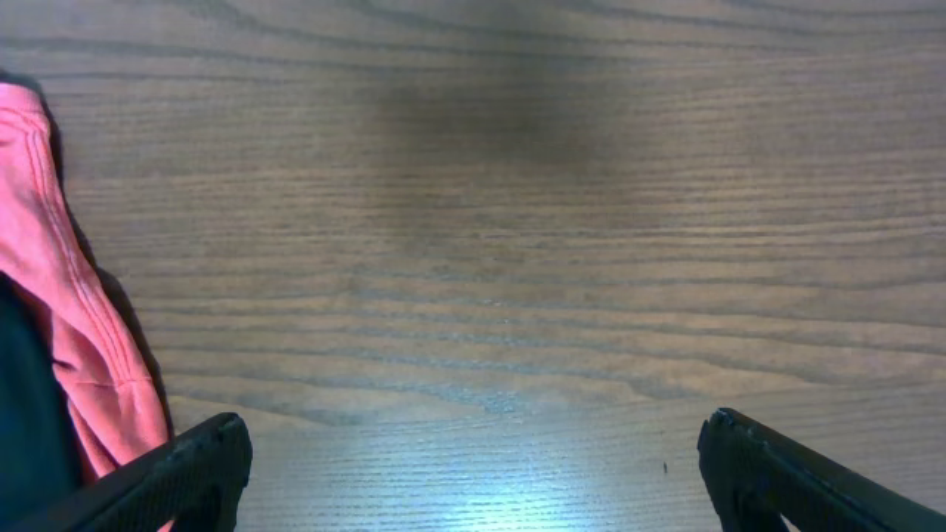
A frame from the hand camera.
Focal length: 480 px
Sideways distance, fingertips to the red fabric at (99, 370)? Answer in centimetres. Leave out the unit. Count left as positive. -> 19
Quick check: fingertips to the red fabric, along the approach axis, how far? Answer in centimetres. Leave out the unit. -> 12
